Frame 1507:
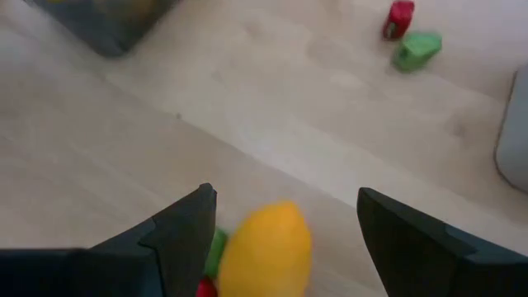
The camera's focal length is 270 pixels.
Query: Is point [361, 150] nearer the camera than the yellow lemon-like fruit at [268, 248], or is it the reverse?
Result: the yellow lemon-like fruit at [268, 248]
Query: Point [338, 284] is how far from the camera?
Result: 19.6 centimeters
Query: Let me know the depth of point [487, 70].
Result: 23.9 centimeters
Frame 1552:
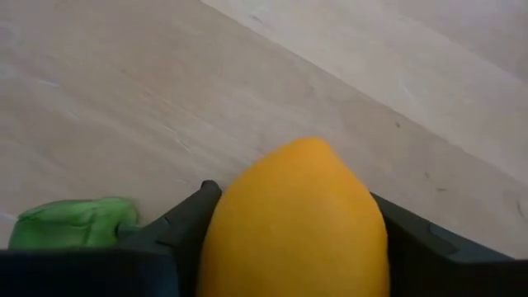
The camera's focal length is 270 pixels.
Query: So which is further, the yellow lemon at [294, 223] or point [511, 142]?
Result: point [511, 142]
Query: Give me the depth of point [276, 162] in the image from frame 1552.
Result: 8.0 centimeters
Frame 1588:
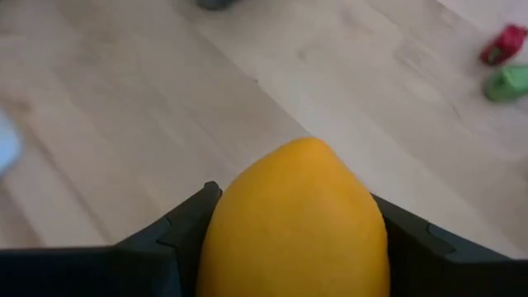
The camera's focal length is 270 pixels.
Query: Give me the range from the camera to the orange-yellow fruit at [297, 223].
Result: 6.4 centimeters
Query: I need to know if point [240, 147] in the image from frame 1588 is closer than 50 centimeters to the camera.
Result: yes
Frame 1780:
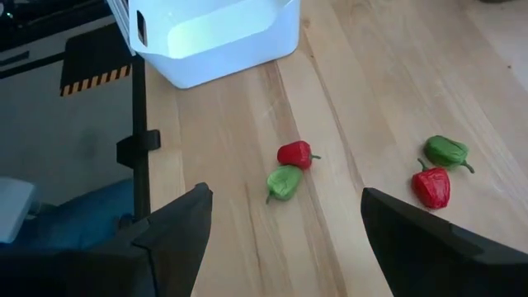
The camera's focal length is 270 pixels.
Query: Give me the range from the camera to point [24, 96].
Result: 175.6 centimeters
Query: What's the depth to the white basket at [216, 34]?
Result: 38.2 centimeters
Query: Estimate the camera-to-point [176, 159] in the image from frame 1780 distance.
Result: 32.0 centimeters
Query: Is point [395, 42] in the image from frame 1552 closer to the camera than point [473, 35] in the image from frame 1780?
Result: yes
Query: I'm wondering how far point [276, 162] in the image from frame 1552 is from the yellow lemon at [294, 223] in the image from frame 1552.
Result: 2.0 centimeters
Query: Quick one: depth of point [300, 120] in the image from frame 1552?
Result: 11.1 centimeters
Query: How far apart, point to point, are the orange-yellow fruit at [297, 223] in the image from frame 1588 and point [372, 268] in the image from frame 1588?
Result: 2.2 centimeters
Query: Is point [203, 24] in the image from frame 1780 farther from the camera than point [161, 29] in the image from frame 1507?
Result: yes
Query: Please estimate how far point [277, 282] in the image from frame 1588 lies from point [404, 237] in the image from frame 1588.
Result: 3.7 centimeters
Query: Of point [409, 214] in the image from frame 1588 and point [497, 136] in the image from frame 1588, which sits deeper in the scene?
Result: point [497, 136] in the image from frame 1588
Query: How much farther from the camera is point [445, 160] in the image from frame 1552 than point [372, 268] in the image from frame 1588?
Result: 4.8 centimeters
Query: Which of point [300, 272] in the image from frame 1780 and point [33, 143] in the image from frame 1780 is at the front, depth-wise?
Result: point [300, 272] in the image from frame 1780
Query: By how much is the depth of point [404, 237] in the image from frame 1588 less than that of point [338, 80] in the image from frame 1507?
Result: 17.5 centimeters
